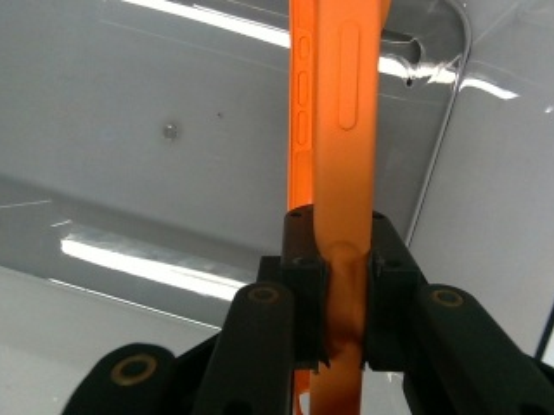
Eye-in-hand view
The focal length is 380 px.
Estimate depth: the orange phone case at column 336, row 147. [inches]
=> 2.7
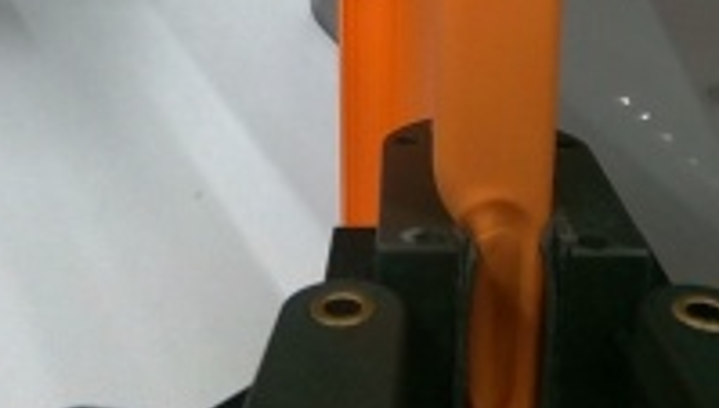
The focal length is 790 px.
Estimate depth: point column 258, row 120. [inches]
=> 9.0
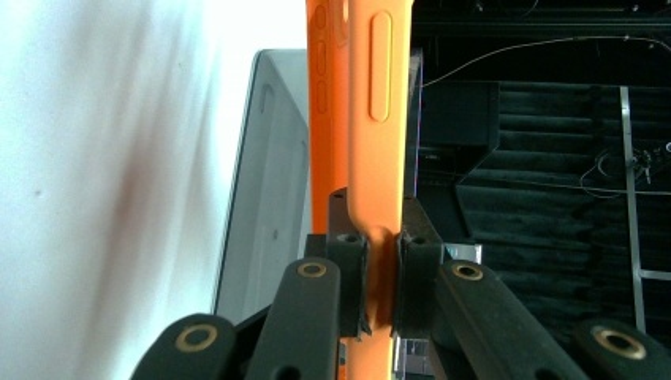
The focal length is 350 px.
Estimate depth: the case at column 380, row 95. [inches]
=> 2.7
